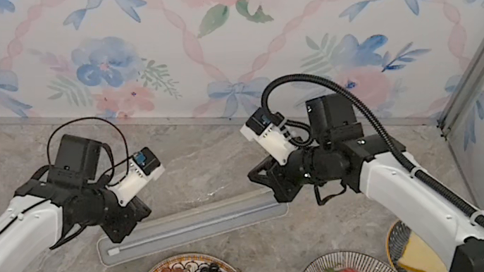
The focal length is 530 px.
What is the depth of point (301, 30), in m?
1.08
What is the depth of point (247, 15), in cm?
106.2
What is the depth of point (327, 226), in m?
1.06
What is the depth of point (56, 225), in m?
0.65
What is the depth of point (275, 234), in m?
1.05
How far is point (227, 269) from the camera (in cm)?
95.4
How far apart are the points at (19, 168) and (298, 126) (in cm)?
62.6
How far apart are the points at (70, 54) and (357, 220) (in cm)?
69.2
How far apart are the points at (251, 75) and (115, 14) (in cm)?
32.9
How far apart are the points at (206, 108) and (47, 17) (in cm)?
41.6
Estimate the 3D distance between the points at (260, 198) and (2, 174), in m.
0.56
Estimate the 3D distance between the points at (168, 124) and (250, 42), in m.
0.27
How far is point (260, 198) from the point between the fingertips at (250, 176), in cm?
6.0
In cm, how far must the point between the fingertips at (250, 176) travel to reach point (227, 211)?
8.0
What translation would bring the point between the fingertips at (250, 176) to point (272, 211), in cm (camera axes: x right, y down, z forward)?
4.8, 6.6, 4.8
